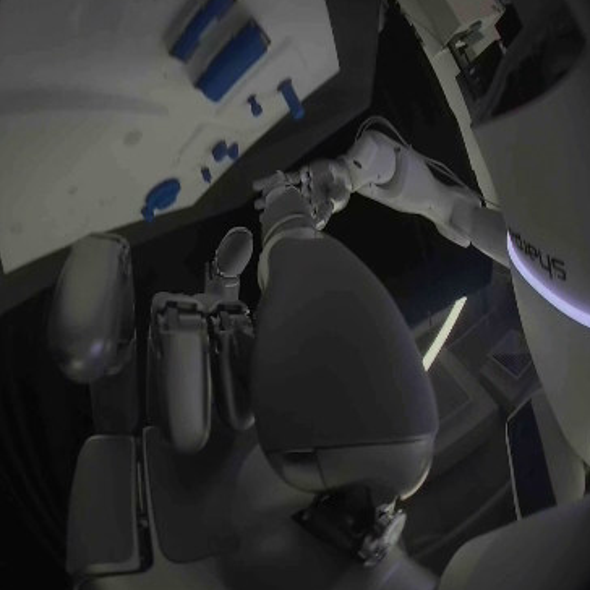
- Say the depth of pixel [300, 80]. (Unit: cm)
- Depth: 24 cm.
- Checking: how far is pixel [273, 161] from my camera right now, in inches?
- Somewhere near 21 in.
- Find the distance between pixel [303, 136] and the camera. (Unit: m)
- 0.51 m, roughly.
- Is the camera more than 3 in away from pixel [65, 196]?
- Yes.
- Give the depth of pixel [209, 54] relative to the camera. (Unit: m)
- 0.12 m.
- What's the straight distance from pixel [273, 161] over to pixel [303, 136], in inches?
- Best guess: 4 in.
